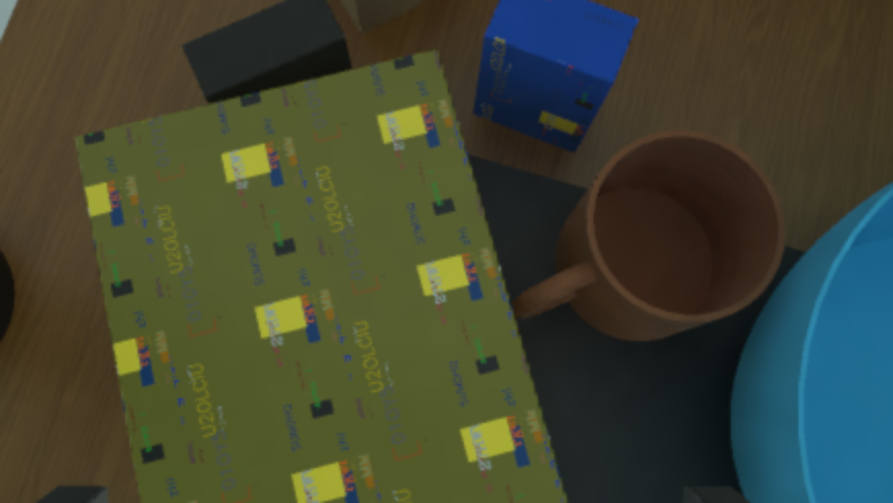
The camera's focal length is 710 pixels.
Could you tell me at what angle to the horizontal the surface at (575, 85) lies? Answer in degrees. 90 deg
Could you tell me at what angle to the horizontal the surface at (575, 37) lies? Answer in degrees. 0 deg
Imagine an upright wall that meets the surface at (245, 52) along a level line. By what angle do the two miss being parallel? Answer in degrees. 90 deg
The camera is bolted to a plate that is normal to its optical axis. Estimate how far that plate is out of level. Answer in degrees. 14 deg
